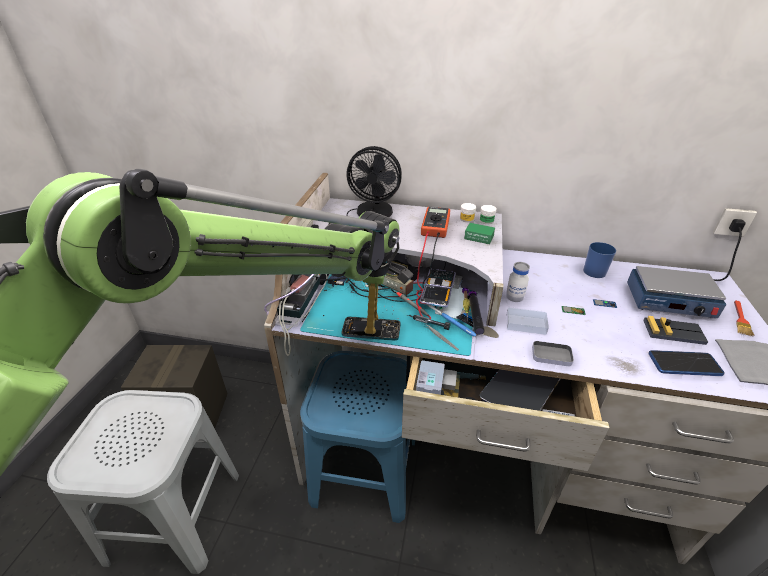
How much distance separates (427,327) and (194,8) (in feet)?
3.639

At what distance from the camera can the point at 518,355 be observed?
1045 mm

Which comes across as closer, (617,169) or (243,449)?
(617,169)

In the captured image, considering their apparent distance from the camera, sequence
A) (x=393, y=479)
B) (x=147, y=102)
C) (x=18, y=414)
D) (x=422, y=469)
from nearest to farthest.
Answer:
(x=18, y=414), (x=393, y=479), (x=147, y=102), (x=422, y=469)

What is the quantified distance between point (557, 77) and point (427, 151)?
397 millimetres

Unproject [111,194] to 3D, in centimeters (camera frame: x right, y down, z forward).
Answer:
(-25.3, -8.7, 40.1)

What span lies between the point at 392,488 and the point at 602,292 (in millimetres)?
872

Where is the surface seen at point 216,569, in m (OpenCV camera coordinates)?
(-0.524, 0.881, 1.353)

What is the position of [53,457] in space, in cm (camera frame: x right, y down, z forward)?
(-127.3, 65.3, 166.3)

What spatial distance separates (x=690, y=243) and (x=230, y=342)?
6.097ft

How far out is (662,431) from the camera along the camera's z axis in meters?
1.020

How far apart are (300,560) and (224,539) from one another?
0.878 ft

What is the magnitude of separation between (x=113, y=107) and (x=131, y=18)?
309 millimetres

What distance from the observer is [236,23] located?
4.011ft

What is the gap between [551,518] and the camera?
1477 mm

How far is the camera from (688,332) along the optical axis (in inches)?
43.04

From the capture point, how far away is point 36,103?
1.504m

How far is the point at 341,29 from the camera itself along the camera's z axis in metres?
1.177

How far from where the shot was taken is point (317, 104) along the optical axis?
130.9cm

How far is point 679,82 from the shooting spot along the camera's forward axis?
108.9 centimetres

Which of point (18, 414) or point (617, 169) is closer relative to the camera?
point (18, 414)

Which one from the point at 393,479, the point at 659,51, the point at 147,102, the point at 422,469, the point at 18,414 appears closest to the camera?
the point at 18,414

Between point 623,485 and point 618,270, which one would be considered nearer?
point 623,485
